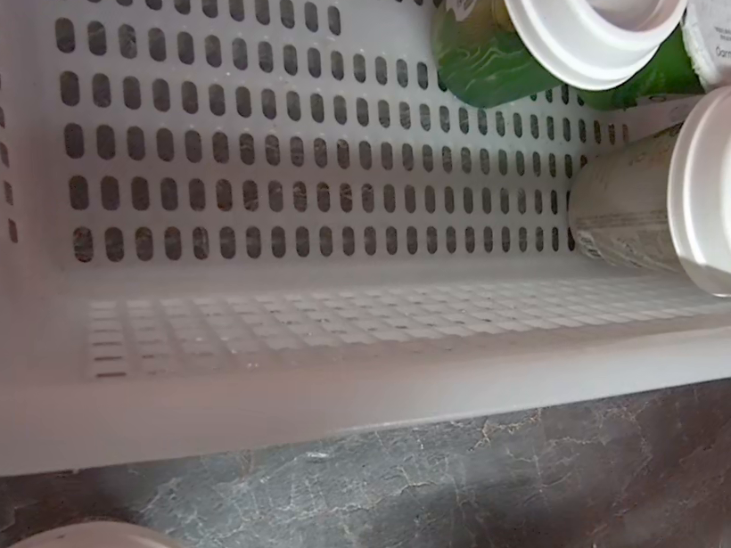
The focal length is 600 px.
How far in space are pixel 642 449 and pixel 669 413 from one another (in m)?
0.026

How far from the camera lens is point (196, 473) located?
21.5cm

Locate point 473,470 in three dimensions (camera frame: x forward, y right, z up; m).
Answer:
(0.263, 0.049, -0.084)

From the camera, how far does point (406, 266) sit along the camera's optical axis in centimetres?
25.3

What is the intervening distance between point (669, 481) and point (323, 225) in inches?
9.04

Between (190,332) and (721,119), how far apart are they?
19.5 cm

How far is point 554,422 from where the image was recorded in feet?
0.931

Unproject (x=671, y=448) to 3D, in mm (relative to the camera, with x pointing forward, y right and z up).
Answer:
(314, 166, -89)

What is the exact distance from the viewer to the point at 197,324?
0.569 feet

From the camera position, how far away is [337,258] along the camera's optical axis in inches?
9.49

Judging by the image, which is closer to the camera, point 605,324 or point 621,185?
point 605,324

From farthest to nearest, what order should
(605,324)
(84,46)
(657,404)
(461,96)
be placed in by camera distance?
(657,404), (461,96), (84,46), (605,324)

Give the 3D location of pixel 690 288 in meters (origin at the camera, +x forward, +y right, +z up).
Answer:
(0.267, 0.145, -0.007)

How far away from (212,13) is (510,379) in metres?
0.168

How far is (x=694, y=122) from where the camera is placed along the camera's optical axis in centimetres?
22.6

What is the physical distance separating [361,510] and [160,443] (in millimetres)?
144

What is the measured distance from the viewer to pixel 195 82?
226 millimetres

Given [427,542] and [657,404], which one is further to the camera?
[657,404]

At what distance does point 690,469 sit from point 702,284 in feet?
0.459

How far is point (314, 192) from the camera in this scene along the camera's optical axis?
239mm

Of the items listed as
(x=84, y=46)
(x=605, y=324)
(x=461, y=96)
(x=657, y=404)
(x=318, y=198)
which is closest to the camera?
(x=605, y=324)

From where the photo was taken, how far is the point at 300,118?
240mm

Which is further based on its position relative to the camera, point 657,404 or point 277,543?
point 657,404
